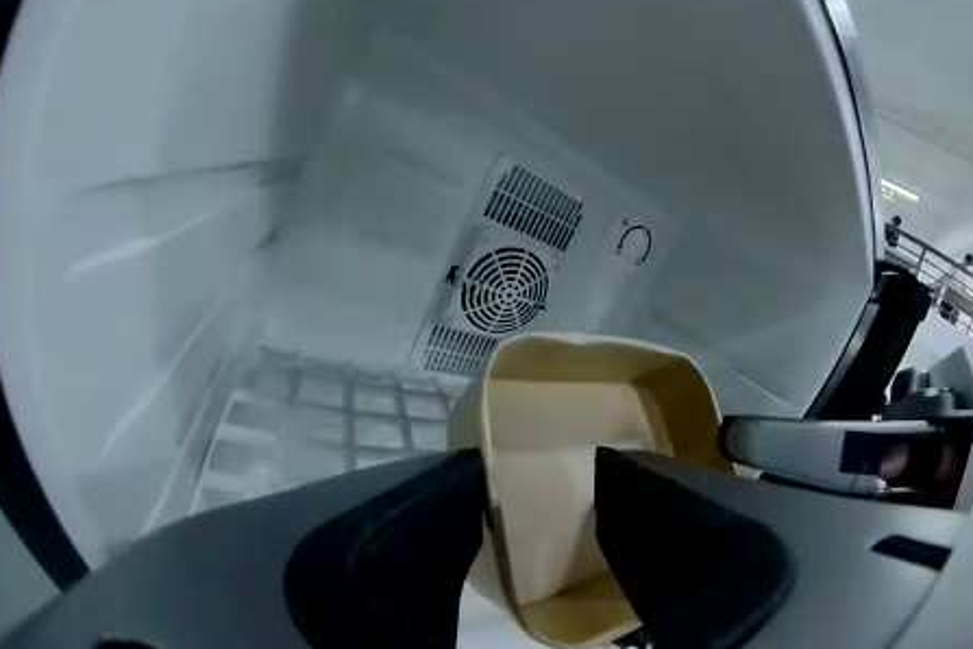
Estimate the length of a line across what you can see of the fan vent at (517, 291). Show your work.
Physical span ≈ 7.7 cm
Edge pixels: (462, 291), (547, 291)
Span in pixels = 547 − 462 = 85 px
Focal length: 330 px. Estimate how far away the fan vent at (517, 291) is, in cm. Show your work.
Depth = focal length × physical span ÷ span in pixels = 330 × 7.7 ÷ 85 = 29.9 cm
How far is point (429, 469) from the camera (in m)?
0.08
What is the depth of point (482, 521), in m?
0.09
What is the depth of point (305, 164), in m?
0.18
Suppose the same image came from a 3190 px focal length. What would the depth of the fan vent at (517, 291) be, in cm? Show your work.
Depth = focal length × physical span ÷ span in pixels = 3190 × 7.7 ÷ 85 = 289.0 cm
